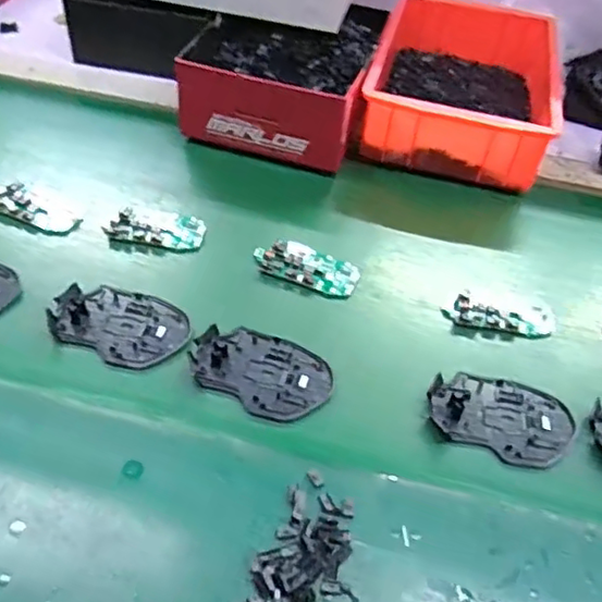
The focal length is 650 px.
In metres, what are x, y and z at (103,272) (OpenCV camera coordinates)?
(-0.180, -0.026, 0.598)

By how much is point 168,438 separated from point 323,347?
150 mm

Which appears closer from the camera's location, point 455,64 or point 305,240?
point 305,240

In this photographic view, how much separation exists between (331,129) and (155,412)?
13.85 inches

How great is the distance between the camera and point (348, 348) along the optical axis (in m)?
0.555

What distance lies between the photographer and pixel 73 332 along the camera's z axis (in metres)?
0.548

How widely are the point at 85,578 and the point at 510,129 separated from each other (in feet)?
1.809

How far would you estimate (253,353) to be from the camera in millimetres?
547

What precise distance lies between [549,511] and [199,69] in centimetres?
53.3

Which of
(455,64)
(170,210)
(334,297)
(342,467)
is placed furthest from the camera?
(455,64)

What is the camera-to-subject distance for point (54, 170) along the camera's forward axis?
0.724 m

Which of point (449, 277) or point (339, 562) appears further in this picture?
point (449, 277)

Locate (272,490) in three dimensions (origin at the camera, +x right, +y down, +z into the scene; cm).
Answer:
(-2.0, 13.4, 46.1)

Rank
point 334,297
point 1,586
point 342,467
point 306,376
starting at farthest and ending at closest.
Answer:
point 334,297, point 306,376, point 342,467, point 1,586

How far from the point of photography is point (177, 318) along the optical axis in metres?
0.568

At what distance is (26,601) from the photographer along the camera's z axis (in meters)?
0.410

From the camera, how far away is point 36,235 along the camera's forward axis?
0.627 meters

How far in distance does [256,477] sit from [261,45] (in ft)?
1.723

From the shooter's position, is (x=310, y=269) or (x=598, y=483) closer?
(x=598, y=483)

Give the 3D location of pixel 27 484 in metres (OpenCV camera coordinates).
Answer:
(-0.190, 0.128, 0.457)

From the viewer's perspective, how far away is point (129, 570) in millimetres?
424

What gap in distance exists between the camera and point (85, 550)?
43.2 cm

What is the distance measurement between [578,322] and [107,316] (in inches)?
16.71
